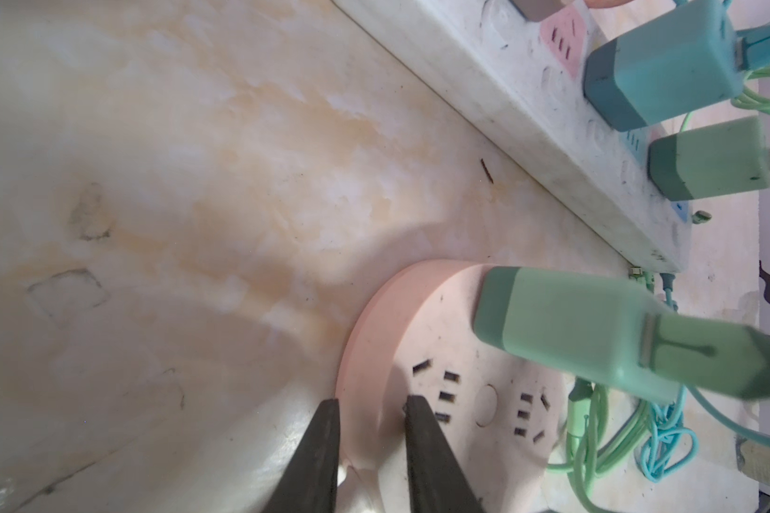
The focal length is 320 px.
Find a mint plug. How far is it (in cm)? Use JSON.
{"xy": [711, 159], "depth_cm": 17.5}
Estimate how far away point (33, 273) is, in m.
0.08
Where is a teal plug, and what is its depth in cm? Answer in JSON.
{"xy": [660, 61], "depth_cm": 13.2}
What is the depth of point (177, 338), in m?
0.09
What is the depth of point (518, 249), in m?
0.18
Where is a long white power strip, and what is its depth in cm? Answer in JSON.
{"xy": [475, 66], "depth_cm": 12.3}
